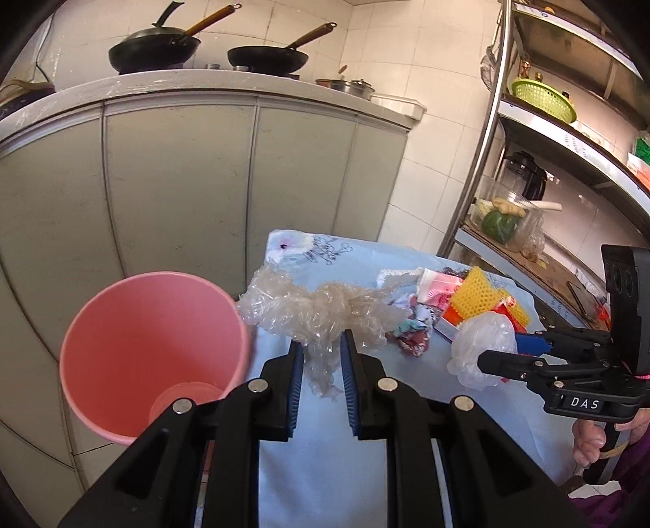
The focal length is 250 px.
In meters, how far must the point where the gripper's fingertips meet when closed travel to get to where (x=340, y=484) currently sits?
0.129

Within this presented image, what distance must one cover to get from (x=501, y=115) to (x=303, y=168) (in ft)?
2.066

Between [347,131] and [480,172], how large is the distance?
0.480 m

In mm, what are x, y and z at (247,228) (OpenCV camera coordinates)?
(-238, -147, 752)

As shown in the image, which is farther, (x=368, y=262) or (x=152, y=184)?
(x=152, y=184)

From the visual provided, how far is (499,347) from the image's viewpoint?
0.151 m

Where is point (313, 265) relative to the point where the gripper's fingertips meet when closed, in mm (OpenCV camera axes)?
(-15, -50, 243)

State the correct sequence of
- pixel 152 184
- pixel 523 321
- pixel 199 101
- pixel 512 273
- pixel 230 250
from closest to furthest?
pixel 523 321
pixel 199 101
pixel 152 184
pixel 512 273
pixel 230 250

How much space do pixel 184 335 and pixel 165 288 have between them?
8.4 cm

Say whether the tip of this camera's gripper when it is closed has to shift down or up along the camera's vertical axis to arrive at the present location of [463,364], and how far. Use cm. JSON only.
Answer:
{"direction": "down", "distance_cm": 3.5}

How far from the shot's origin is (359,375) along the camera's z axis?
84 mm

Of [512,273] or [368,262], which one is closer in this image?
[368,262]

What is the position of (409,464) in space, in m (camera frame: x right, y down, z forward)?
(0.020, 0.044, 0.044)

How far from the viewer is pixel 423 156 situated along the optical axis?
1.002 meters

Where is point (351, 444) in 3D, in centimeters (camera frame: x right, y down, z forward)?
(2.4, 14.2, 17.7)

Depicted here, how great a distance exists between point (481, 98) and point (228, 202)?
41.96 inches

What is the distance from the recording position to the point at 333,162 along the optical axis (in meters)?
0.829

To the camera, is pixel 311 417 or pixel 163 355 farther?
pixel 163 355

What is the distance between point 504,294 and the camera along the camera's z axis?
328 mm

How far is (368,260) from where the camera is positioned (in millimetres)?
409

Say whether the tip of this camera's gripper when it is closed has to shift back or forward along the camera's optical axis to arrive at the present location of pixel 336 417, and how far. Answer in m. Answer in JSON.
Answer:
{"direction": "forward", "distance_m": 0.065}

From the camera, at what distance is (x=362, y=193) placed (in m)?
1.036

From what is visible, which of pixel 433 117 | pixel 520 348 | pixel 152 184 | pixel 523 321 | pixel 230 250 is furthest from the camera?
pixel 433 117

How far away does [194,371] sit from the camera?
35.7 cm

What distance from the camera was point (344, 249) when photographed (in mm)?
413

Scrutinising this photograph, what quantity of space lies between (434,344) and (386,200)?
3.427ft

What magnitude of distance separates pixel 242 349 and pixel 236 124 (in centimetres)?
57.2
